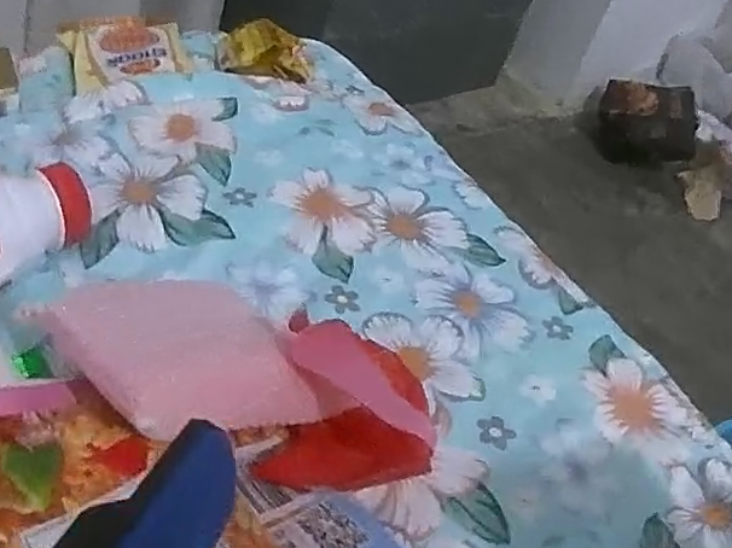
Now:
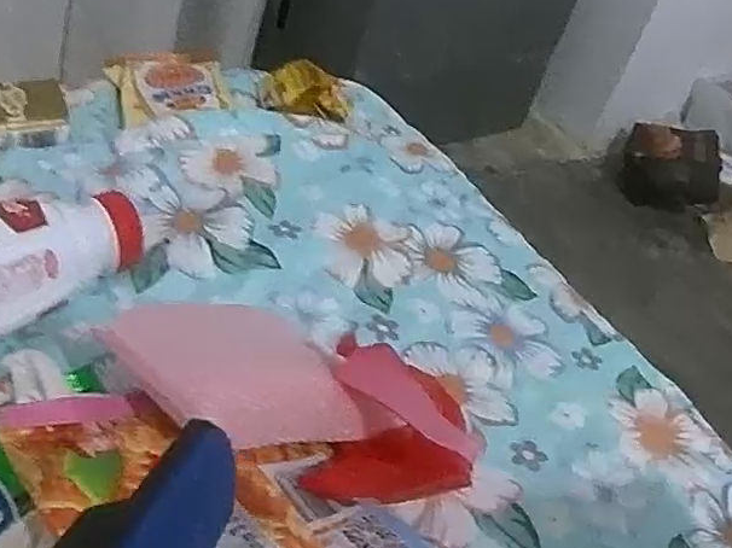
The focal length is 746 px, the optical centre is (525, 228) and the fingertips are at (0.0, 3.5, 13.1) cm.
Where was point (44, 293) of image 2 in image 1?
out of view
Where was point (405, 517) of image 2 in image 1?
[365, 503]
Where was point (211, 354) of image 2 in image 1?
[158, 334]
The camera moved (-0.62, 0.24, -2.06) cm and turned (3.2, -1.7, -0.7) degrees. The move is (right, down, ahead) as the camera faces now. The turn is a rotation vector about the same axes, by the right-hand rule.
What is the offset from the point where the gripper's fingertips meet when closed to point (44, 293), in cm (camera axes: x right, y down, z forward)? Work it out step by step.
In image 1: out of view, so can't triangulate
Depth by eye ≈ 28.0 cm
Right of the camera ≈ -21.4 cm
Down from the camera ≈ 2.9 cm
Offset = (right, down, depth) - fingertips = (-21.4, 2.9, 28.0) - (0.0, 3.5, 13.1) = (-21.4, -0.6, 14.9) cm
Between the fingers? no
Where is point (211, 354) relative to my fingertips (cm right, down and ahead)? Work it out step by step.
In image 1: (158, 334)
Lens distortion: too large to triangulate
Depth by eye ≈ 26.1 cm
Right of the camera ≈ -11.9 cm
Down from the camera ≈ 4.8 cm
Offset = (right, down, depth) - fingertips = (-11.9, 4.8, 26.1) - (0.0, 3.5, 13.1) = (-11.9, 1.3, 13.0) cm
Between the fingers? no
